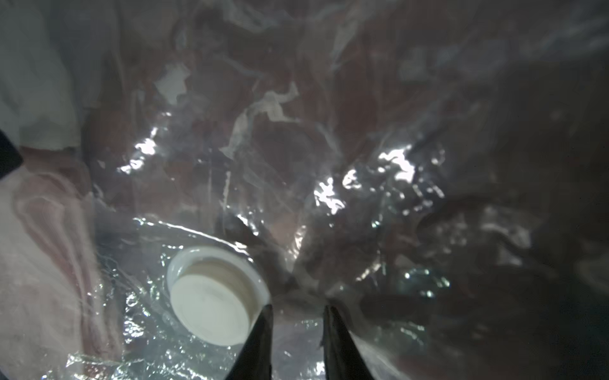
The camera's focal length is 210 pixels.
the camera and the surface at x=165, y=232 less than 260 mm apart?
yes

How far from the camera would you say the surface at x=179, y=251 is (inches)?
Maybe 4.7 in.

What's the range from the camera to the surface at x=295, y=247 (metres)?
Around 0.094 m.

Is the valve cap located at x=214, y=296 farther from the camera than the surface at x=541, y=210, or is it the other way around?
It would be the valve cap located at x=214, y=296.

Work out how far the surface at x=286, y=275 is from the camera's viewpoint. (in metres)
Somewhere near 0.100 m.

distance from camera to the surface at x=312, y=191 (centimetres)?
8.6 cm or so.

